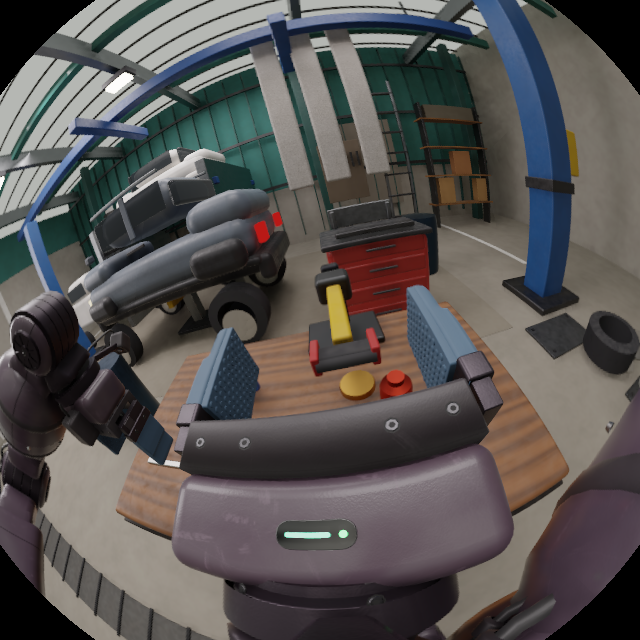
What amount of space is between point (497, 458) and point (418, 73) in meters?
8.272

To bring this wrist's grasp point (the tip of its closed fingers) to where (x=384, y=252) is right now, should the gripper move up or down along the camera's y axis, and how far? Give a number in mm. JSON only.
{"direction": "up", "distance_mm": 528}

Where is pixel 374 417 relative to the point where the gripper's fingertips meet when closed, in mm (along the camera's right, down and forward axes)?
(13, 19, -71)

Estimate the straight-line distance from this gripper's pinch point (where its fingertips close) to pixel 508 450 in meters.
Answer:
0.528

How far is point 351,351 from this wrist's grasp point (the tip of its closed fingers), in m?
0.290

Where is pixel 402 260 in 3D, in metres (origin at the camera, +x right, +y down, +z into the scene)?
(0.655, -0.473, 1.753)

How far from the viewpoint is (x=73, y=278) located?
5.243 meters

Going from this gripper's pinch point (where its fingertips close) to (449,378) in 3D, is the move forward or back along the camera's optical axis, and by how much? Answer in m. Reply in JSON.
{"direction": "back", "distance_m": 0.053}

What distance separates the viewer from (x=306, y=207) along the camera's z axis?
5833mm

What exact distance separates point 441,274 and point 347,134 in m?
4.616

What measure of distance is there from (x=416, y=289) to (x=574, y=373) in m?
2.161

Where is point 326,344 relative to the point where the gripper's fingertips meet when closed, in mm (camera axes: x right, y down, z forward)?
(19, 74, 650)

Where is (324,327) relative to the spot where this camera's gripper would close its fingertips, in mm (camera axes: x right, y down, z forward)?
(14, 20, 740)

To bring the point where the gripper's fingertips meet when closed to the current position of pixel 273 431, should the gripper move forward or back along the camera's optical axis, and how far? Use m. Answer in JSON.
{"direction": "back", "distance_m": 0.068}

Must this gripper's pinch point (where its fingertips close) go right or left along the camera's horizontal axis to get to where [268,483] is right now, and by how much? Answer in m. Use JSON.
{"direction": "left", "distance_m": 0.016}

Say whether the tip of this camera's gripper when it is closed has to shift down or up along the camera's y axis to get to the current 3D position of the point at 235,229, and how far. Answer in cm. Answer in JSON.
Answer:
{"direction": "up", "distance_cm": 87.5}

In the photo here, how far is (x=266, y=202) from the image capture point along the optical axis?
2.798 metres

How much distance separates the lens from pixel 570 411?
0.832 meters

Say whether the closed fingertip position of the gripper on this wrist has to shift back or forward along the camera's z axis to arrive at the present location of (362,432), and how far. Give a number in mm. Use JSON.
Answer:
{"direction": "back", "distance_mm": 74}

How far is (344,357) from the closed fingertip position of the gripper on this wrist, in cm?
28.5
